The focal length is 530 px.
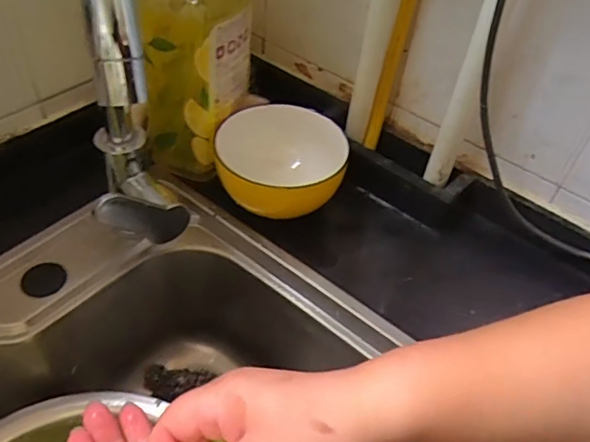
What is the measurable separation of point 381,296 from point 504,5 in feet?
0.923

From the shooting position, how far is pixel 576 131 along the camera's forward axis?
0.493 m

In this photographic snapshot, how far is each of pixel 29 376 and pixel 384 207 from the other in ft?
1.305

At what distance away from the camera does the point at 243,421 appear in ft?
0.835

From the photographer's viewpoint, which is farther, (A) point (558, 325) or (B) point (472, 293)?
(B) point (472, 293)

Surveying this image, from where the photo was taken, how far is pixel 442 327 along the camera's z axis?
50.1 centimetres

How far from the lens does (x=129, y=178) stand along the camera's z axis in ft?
1.580

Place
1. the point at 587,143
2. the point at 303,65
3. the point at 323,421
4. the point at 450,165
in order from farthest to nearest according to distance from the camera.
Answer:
1. the point at 303,65
2. the point at 450,165
3. the point at 587,143
4. the point at 323,421

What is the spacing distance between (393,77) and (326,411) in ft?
1.378

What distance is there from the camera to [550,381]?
0.888ft

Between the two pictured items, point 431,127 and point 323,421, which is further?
point 431,127

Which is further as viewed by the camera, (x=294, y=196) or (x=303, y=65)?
(x=303, y=65)

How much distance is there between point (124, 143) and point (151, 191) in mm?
48

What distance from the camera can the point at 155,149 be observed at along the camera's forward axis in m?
0.582

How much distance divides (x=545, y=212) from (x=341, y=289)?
0.234 metres

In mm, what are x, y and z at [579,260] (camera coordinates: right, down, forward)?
(284, 39, 531)

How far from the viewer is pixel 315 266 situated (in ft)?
1.720

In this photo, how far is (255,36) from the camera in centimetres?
70.2

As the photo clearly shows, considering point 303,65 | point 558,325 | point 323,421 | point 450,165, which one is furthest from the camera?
point 303,65

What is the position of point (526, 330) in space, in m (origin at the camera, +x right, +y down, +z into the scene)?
(0.132, 0.062, 0.303)

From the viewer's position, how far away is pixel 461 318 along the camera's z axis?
0.505 m

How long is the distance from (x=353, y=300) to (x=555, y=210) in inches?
9.38

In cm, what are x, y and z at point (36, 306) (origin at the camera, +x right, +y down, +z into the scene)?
(-23.3, 7.7, 47.7)
